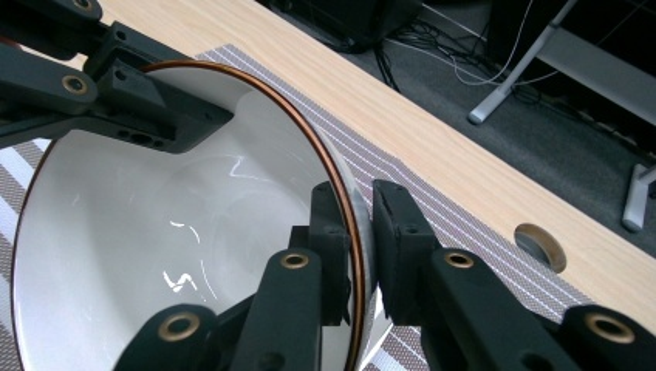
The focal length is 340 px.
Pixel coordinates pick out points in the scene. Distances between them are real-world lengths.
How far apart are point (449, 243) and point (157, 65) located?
24.4cm

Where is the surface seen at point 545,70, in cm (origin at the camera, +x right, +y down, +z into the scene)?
(109.9, -57.9, 168.4)

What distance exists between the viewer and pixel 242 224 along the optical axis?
135mm

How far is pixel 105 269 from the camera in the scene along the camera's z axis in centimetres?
12.9

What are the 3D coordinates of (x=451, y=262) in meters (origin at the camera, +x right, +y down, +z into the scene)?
(0.024, 0.015, 0.065)

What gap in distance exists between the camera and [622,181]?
5.202 feet

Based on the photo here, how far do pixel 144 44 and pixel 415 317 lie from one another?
0.355 feet

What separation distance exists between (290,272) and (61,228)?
0.10 m

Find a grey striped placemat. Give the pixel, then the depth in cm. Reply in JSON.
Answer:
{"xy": [488, 238], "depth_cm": 28.8}

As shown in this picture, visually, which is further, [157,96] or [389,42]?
[389,42]

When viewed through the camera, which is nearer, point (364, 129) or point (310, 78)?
point (364, 129)

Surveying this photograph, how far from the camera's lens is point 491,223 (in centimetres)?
30.1

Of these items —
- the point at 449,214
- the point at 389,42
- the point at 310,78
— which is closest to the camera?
the point at 449,214

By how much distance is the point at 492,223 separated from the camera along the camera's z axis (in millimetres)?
301

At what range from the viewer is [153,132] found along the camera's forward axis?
0.09 metres

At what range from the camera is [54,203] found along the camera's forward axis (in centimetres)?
10.4

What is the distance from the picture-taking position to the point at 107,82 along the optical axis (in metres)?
0.09

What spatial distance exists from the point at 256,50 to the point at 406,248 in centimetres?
36.0
